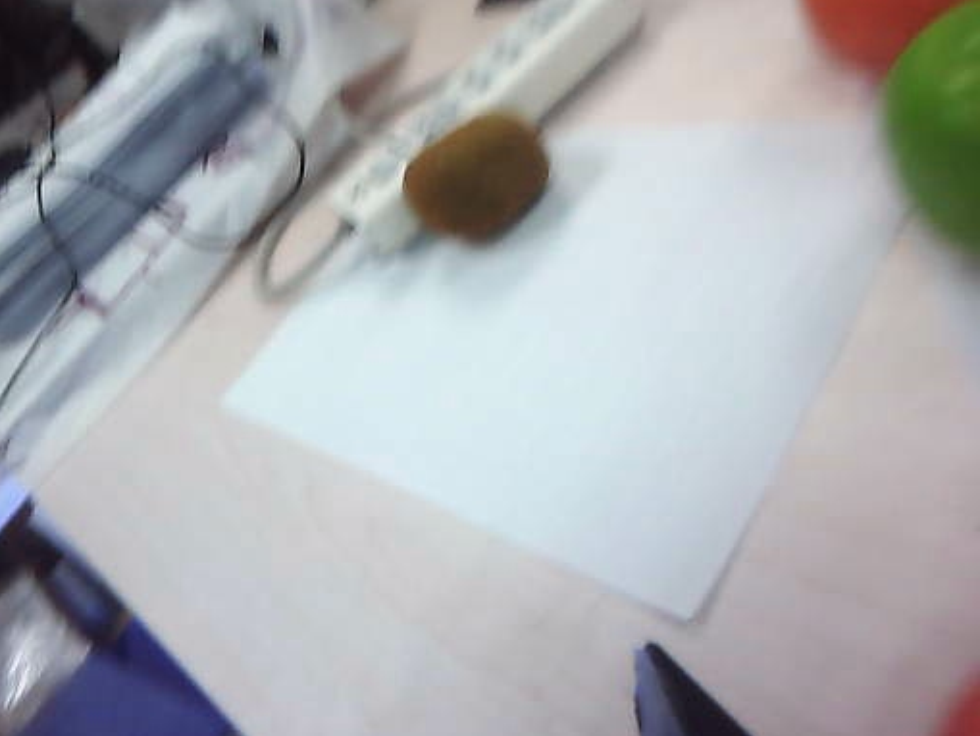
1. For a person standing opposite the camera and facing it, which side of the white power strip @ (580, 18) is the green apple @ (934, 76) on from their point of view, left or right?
left
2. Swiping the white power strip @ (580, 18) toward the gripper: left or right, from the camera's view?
left
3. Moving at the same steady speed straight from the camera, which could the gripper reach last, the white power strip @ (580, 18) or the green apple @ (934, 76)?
the white power strip
